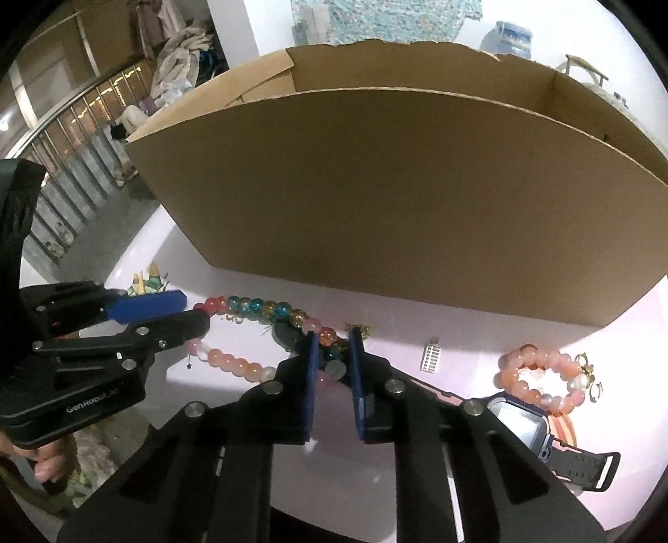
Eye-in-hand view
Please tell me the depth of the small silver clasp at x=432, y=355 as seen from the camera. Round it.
The camera is 5 in from the small silver clasp at x=432, y=355.
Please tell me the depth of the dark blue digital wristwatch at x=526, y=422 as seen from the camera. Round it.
The camera is 3 in from the dark blue digital wristwatch at x=526, y=422.
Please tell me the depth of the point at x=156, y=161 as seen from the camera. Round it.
The camera is 4 in from the point at x=156, y=161.
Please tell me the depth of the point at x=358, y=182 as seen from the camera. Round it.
The camera is 3 in from the point at x=358, y=182.
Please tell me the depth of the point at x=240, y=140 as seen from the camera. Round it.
The camera is 3 in from the point at x=240, y=140.
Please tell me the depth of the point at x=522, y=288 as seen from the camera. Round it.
The camera is 4 in from the point at x=522, y=288.
